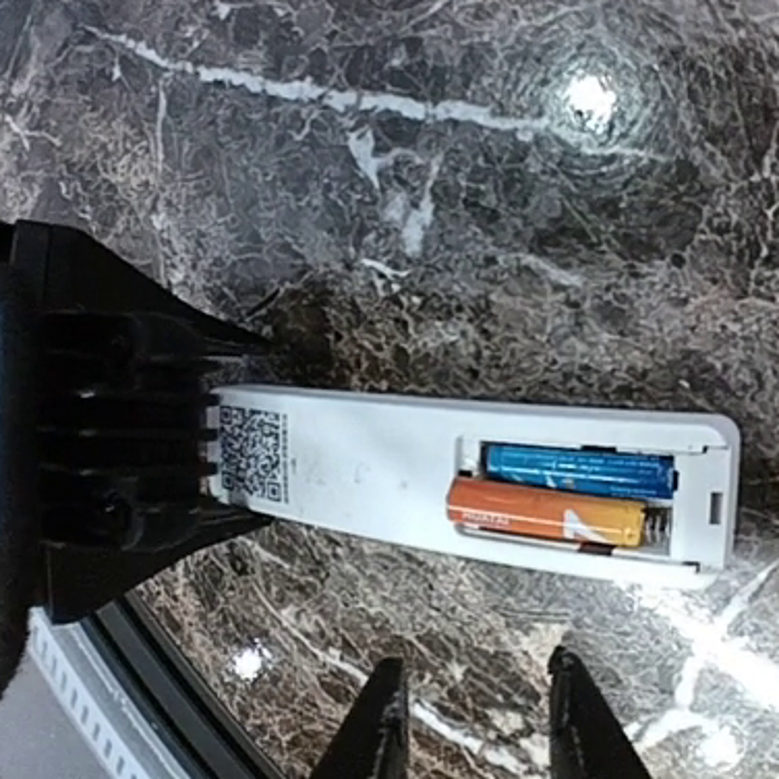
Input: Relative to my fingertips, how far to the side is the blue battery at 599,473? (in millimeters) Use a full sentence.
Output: In the left-right direction, the blue battery at 599,473 is displaced from the claw by 25 mm to the right.
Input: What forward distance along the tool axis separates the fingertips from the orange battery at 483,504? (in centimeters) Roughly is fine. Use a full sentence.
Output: In the gripper's forward direction, the gap from the tips to the orange battery at 483,504 measures 6 cm.
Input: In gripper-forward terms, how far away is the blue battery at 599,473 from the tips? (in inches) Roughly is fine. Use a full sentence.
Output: The along-axis distance from the fingertips to the blue battery at 599,473 works out to 2 in.
